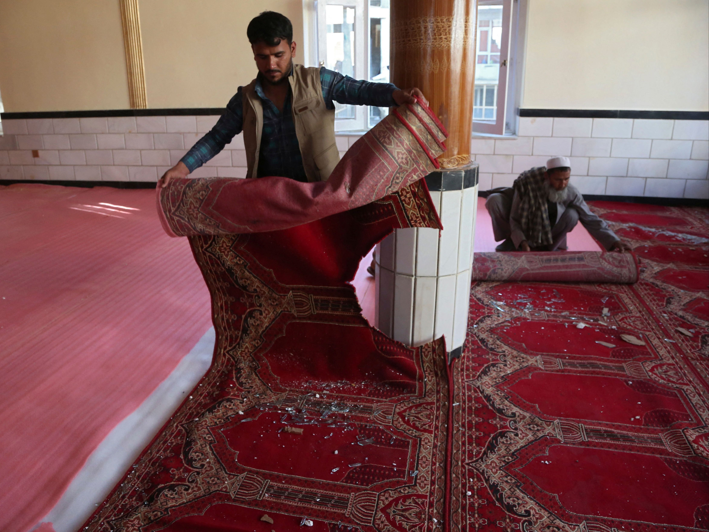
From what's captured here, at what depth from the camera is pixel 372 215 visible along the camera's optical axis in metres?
2.08

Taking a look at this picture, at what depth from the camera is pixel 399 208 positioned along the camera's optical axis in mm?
2033

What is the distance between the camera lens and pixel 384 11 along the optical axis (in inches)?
225

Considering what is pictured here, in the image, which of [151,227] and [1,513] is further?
[151,227]

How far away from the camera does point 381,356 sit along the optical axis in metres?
2.31

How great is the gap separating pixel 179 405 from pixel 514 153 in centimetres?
458

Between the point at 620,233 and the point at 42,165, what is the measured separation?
642 centimetres

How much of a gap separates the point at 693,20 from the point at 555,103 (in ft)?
4.48

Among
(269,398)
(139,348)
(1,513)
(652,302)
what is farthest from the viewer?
(652,302)

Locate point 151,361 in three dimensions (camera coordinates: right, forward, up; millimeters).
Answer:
(-921, 2506, -432)

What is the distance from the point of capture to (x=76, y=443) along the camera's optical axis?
76.2 inches

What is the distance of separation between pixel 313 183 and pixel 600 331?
5.87 feet

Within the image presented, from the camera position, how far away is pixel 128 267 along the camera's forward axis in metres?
3.65

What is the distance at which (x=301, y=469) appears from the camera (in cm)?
180

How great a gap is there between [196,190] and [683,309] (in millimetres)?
2704

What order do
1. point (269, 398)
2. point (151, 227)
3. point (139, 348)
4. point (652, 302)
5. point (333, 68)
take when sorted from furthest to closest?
point (333, 68) > point (151, 227) > point (652, 302) > point (139, 348) > point (269, 398)

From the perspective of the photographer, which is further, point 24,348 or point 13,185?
point 13,185

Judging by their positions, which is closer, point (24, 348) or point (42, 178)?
point (24, 348)

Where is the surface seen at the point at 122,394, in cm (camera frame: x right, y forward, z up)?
(-94, 224, -52)

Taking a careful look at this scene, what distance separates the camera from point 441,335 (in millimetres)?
2404

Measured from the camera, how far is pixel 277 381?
2.30m

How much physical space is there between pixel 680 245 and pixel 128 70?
571 cm

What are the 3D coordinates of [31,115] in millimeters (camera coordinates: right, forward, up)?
(-3814, 6503, 1772)
